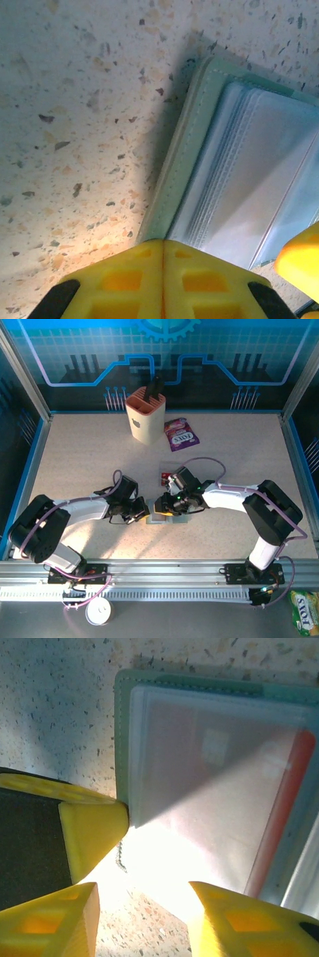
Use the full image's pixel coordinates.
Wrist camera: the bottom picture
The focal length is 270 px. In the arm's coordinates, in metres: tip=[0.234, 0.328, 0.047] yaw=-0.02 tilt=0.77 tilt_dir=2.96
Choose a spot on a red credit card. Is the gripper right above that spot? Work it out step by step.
Red credit card: at (287, 798)
Spot straight below the gripper: (185, 863)
Offset right in the image ~ 0.033 m
Offset up in the image ~ 0.037 m
Image right, in the arm's axes = (cos(yaw), sin(yaw)) = (cos(-0.02), sin(-0.02)) = (1.000, -0.020)
Image up, in the arm's axes = (-sin(yaw), cos(yaw)) = (0.020, 1.000)
Move = offset right * image right + offset up * image up = 0.033 * (1.000, -0.020) + 0.037 * (0.020, 1.000) = (0.034, 0.036) m
New position = tip + move = (0.234, 0.328) + (0.034, 0.036) = (0.268, 0.364) m
Length of the move = sqrt(0.034**2 + 0.036**2) = 0.050 m
Lined up (within 0.02 m)? 0.050 >= 0.02, so no
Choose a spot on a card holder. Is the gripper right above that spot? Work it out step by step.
Card holder: at (221, 742)
Spot straight below the gripper: (185, 863)
Offset right in the image ~ 0.012 m
Offset up in the image ~ 0.050 m
Image right, in the arm's axes = (cos(yaw), sin(yaw)) = (cos(-0.02), sin(-0.02)) = (1.000, -0.020)
Image up, in the arm's axes = (-sin(yaw), cos(yaw)) = (0.020, 1.000)
Move = offset right * image right + offset up * image up = 0.012 * (1.000, -0.020) + 0.050 * (0.020, 1.000) = (0.013, 0.050) m
New position = tip + move = (0.234, 0.328) + (0.013, 0.050) = (0.247, 0.378) m
Length of the move = sqrt(0.013**2 + 0.050**2) = 0.052 m
Lined up (within 0.02 m)? 0.052 >= 0.02, so no
